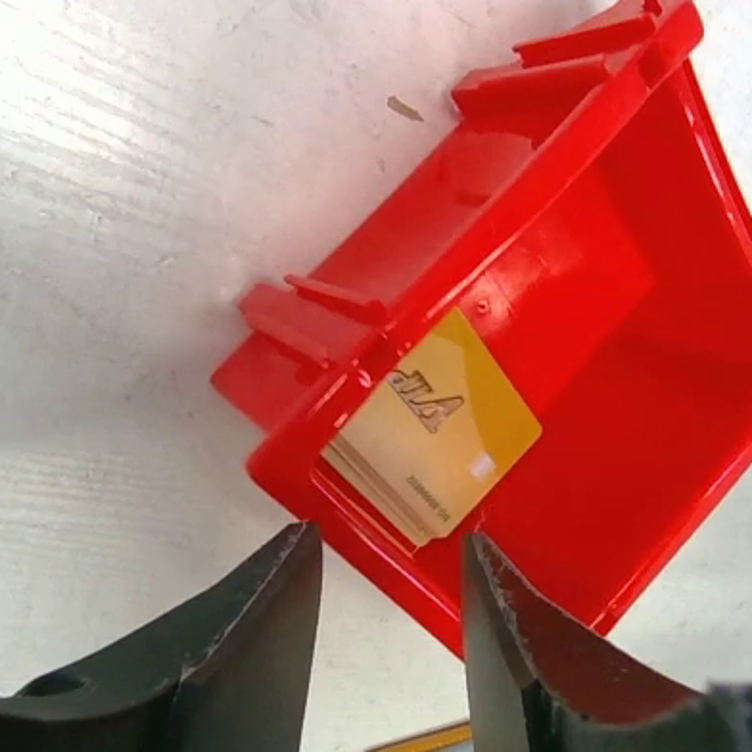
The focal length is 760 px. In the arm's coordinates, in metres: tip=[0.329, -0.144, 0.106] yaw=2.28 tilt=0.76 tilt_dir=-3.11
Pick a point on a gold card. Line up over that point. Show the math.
Gold card: pixel (444, 428)
Where the gripper would land: (346, 516)
Gap right in the image: about 0.066 m
Gap up in the image: about -0.005 m, ignoring height (the point only appears above the landing spot because of the viewpoint)
Image right, in the arm's axes = (cos(yaw), sin(yaw)) = (cos(2.28), sin(2.28)) = (-0.651, 0.759)
Image up, in the arm's axes = (-sin(yaw), cos(yaw)) = (-0.759, -0.651)
Move = gap right * image right + gap up * image up = 0.066 * (-0.651, 0.759) + (-0.005) * (-0.759, -0.651) = (-0.039, 0.053) m
Target = tip + move = (0.329, -0.144) + (-0.039, 0.053) = (0.290, -0.091) m
Distance to move = sqrt((-0.039)^2 + 0.053^2) = 0.066 m
Lined up before the move (within 0.02 m)? 0.066 >= 0.02, so no
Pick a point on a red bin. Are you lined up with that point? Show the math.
Red bin: pixel (580, 217)
Where the gripper would land: (346, 516)
Gap right in the image: about 0.124 m
Gap up in the image: about 0.062 m
Image right, in the arm's axes = (cos(yaw), sin(yaw)) = (cos(2.28), sin(2.28)) = (-0.651, 0.759)
Image up, in the arm's axes = (-sin(yaw), cos(yaw)) = (-0.759, -0.651)
Move = gap right * image right + gap up * image up = 0.124 * (-0.651, 0.759) + 0.062 * (-0.759, -0.651) = (-0.128, 0.054) m
Target = tip + move = (0.329, -0.144) + (-0.128, 0.054) = (0.201, -0.090) m
Distance to move = sqrt((-0.128)^2 + 0.054^2) = 0.139 m
Lined up (within 0.02 m)? 0.139 >= 0.02, so no
